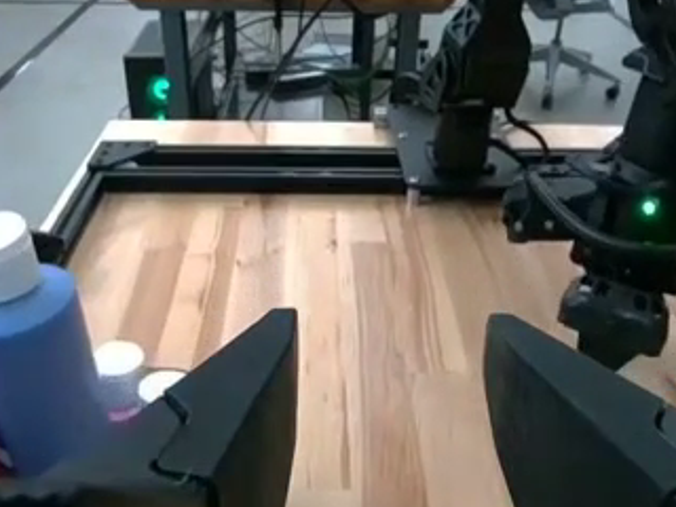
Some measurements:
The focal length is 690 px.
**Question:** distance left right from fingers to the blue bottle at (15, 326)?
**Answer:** Left: 12.7 centimetres

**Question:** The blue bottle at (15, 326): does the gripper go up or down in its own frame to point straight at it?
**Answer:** Down

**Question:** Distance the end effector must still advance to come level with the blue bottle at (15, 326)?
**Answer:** 12.8 centimetres

